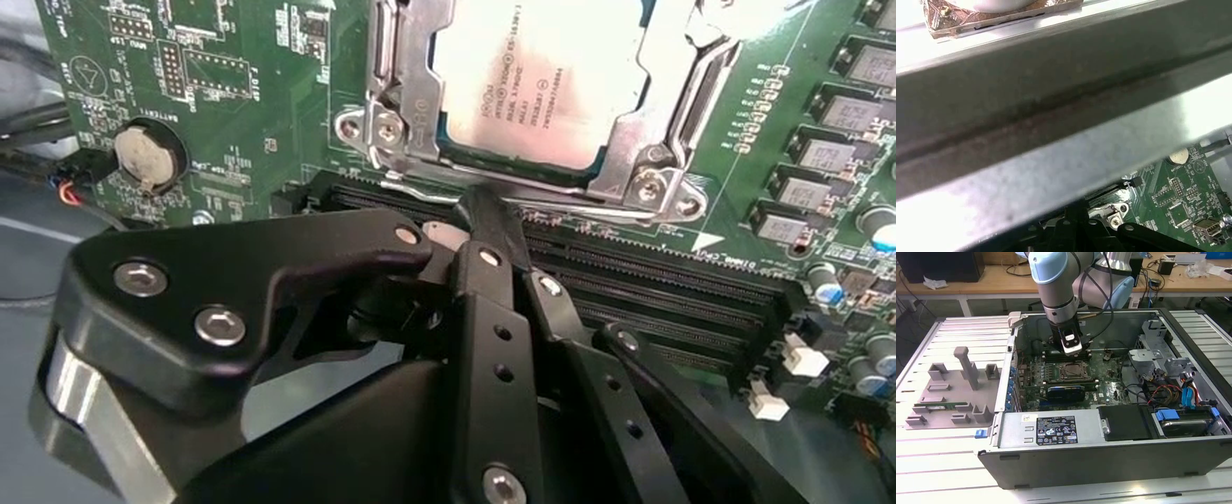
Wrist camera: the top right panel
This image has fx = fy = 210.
Does the surface at (x=1225, y=135) sit beyond the 0.095 meters mark from the camera?
(1) Yes
(2) No
1
How far is the surface at (x=1158, y=211) from me, looking through this camera?
(1) 0.179 meters
(2) 0.593 meters
(3) 0.325 meters
(4) 0.098 meters
1
Compute the depth of the surface at (x=1064, y=240) in camera coordinates.
(1) 0.082 meters
(2) 0.056 meters
1
Tell me the distance between the camera and the surface at (x=1216, y=172).
(1) 0.209 meters
(2) 0.403 meters
(3) 0.777 meters
(4) 0.109 meters
1
